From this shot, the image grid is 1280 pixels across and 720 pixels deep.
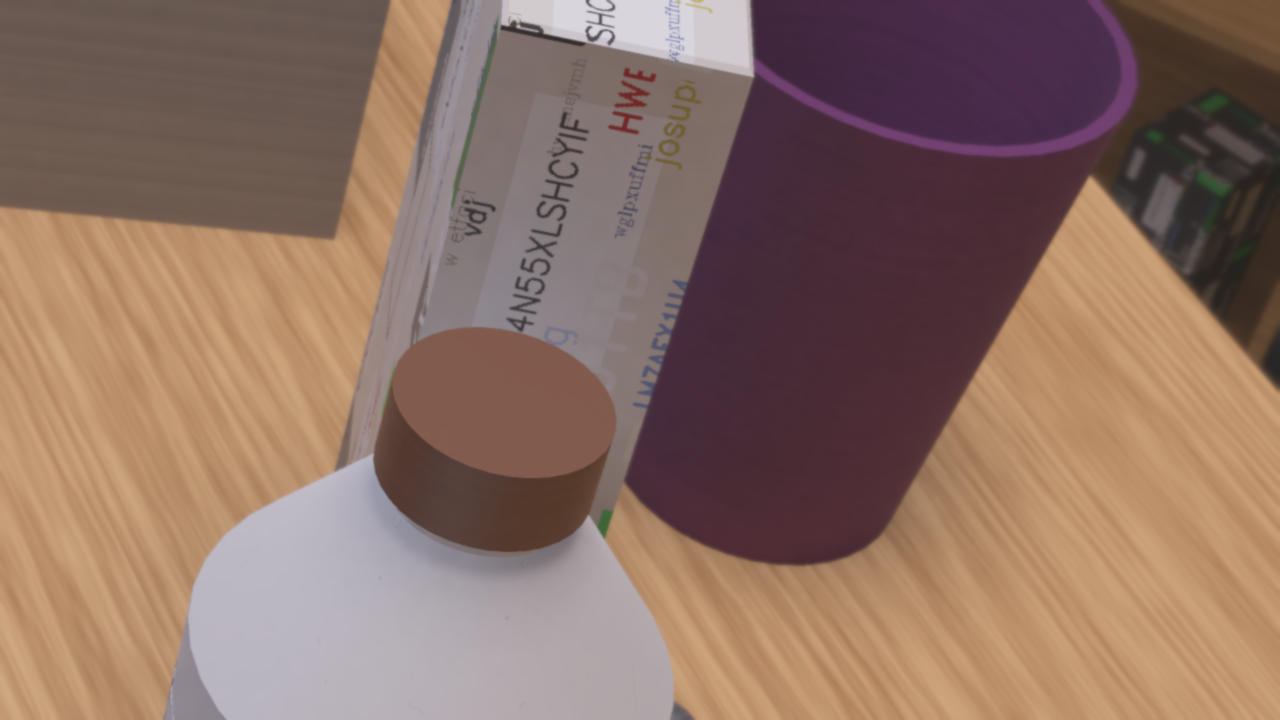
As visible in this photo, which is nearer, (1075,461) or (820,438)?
(820,438)

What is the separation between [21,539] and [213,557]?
0.156 m

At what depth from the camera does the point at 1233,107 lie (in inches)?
74.30

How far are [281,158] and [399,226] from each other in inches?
4.93

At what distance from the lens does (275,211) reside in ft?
2.245

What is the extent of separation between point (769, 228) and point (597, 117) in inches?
5.57

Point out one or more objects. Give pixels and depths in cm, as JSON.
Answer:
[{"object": "cup", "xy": [867, 256], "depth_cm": 58.5}]

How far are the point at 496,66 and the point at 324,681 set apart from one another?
87 millimetres

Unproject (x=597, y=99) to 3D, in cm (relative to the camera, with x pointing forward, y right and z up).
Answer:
(44.8, -0.6, 3.6)

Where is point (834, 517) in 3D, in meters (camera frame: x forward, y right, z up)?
(0.637, 0.038, -0.031)

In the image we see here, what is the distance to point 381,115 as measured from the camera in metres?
0.732

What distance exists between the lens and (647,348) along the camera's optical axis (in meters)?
0.475

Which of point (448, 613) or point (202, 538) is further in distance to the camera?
point (202, 538)

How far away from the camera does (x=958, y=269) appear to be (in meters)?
0.591

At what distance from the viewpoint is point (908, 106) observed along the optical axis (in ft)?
2.142

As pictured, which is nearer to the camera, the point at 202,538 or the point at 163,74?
the point at 202,538

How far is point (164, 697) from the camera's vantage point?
1.891ft

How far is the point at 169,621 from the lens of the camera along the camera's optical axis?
591 millimetres
